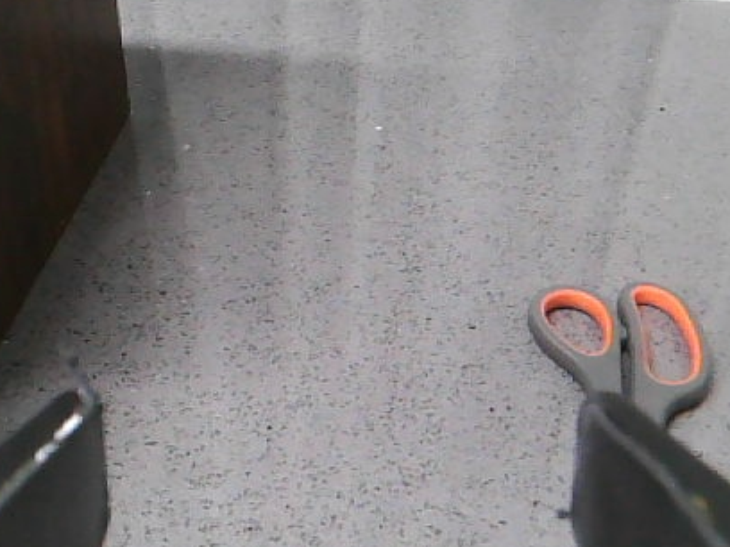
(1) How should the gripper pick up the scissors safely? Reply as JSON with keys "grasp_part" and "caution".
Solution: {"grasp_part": "handles", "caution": "keep the blades pointed away from people"}
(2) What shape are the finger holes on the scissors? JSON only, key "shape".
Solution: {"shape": "oval"}
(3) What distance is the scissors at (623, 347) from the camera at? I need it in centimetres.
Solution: 40.2
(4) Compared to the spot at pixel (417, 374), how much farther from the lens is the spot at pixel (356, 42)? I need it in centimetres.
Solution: 24.9
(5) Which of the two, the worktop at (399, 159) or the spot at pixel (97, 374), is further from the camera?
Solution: worktop at (399, 159)
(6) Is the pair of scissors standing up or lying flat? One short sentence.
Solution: The scissors are lying flat on the speckled surface.
